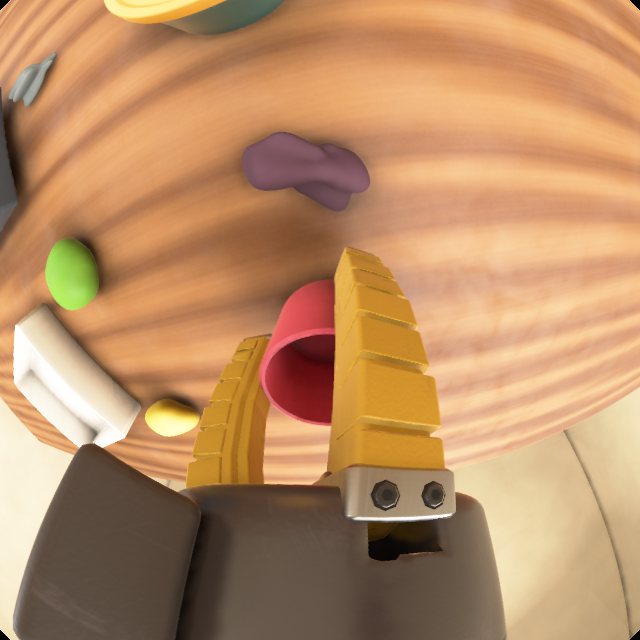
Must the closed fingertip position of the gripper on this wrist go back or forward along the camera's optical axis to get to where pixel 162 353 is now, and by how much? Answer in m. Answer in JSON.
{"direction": "forward", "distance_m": 0.052}

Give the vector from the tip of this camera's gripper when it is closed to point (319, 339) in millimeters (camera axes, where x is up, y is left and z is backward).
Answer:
(-2, 5, -12)

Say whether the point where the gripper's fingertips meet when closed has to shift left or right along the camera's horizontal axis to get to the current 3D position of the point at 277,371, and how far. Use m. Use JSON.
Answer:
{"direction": "left", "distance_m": 0.026}

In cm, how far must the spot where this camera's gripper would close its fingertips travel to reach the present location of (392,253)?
5.9

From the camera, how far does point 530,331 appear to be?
0.167 m

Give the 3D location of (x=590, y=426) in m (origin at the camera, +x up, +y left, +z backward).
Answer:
(-0.772, -1.960, -1.116)

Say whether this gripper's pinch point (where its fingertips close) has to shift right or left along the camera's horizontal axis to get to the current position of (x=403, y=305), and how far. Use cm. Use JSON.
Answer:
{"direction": "right", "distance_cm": 1.7}

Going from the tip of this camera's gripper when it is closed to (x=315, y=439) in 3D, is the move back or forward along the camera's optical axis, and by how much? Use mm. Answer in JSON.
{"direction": "forward", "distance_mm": 104}

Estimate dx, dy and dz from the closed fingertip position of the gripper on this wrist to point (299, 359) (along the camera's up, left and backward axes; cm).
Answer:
(-1.4, 1.7, -1.4)

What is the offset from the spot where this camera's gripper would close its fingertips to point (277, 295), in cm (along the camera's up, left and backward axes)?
(2.4, 3.1, -2.0)

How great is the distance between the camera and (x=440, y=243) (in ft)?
0.452

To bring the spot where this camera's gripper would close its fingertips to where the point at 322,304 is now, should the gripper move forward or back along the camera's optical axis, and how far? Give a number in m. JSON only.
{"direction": "back", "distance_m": 0.029}

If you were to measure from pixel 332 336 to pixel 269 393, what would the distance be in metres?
0.052

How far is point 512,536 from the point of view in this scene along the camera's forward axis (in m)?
1.013

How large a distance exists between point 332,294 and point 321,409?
0.059 m

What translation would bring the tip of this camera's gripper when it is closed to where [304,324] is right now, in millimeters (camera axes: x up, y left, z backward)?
(8, 11, 40)

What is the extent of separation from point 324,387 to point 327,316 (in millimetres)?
58

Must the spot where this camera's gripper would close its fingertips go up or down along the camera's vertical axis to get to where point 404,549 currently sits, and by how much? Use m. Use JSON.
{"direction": "down", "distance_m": 0.034}

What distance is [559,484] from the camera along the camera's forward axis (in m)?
1.125

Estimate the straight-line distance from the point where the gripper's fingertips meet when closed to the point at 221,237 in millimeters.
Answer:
83
